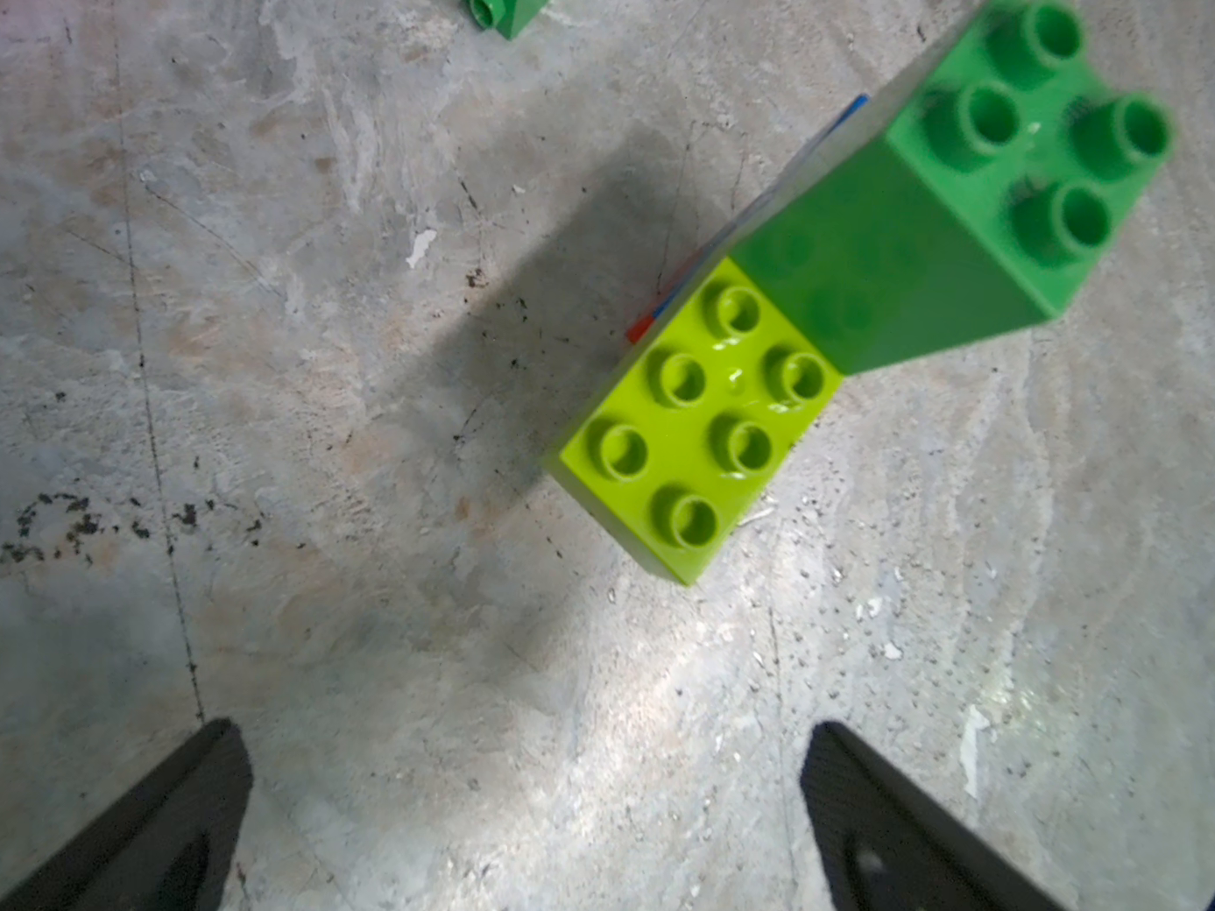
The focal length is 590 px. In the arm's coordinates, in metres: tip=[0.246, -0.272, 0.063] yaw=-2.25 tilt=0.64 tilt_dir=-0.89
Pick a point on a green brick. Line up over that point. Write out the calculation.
Green brick: at (947, 228)
Where the gripper would land: (492, 655)
Offset right in the image ≈ 0.048 m
Offset up in the image ≈ 0.067 m
Image right, in the arm's axes = (cos(yaw), sin(yaw)) = (cos(-2.25), sin(-2.25)) = (-0.628, -0.778)
Image up, in the arm's axes = (-sin(yaw), cos(yaw)) = (0.778, -0.628)
Move = offset right × image right + offset up × image up = 0.048 × (-0.628, -0.778) + 0.067 × (0.778, -0.628) = (0.022, -0.079) m
Goal = tip + move = (0.246, -0.272) + (0.022, -0.079) = (0.268, -0.351) m
Length of the move = √(0.022² + (-0.079)²) = 0.082 m
Lined up already (within 0.02 m)? 0.082 ≥ 0.02, so no
